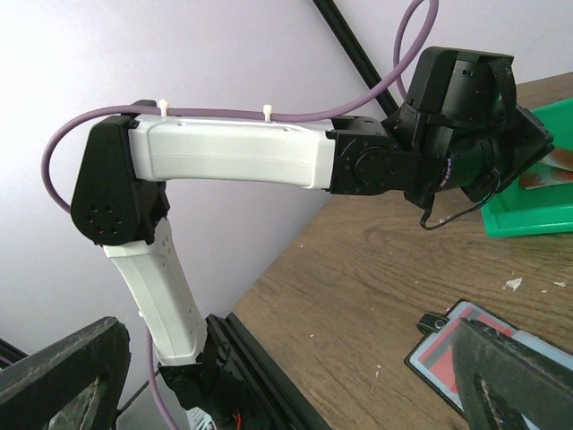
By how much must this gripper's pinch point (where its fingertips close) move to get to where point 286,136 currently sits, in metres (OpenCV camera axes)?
(0.000, -0.101, 0.202)

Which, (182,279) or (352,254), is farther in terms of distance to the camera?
(352,254)

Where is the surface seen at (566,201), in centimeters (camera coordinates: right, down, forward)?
(34.6, -1.7, 42.5)

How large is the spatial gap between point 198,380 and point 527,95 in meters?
0.739

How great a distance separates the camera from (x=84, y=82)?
2.157ft

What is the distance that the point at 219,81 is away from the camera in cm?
77.8

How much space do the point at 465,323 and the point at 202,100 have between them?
76.5 cm

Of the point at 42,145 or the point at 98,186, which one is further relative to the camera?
the point at 42,145

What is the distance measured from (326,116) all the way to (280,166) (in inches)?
2.77

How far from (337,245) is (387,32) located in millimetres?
518

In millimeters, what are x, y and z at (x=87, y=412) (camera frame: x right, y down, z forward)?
(-46, 46, 80)

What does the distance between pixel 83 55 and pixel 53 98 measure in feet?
0.326

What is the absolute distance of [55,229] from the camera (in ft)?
2.172

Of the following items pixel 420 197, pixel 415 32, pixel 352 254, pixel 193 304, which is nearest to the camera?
pixel 420 197

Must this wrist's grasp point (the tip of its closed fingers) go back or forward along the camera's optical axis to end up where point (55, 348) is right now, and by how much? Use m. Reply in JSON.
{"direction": "back", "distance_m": 0.022}

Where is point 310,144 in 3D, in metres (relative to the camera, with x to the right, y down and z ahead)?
(0.022, -0.060, 0.298)

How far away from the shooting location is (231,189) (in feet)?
2.682

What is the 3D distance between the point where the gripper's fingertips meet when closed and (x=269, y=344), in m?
0.541

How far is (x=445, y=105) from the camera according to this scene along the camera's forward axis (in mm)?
292

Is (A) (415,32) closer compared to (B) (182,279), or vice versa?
(B) (182,279)

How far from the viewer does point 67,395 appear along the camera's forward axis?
0.070 meters

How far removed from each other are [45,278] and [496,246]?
768 millimetres

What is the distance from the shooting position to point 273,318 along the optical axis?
649 millimetres

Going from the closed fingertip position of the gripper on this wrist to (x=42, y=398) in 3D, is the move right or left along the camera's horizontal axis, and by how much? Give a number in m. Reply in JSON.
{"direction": "left", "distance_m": 0.046}

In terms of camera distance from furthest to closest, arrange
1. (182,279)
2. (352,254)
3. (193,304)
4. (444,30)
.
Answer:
(444,30) → (352,254) → (193,304) → (182,279)

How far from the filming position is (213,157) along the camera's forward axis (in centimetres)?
30.4

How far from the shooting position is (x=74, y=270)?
2.249 ft
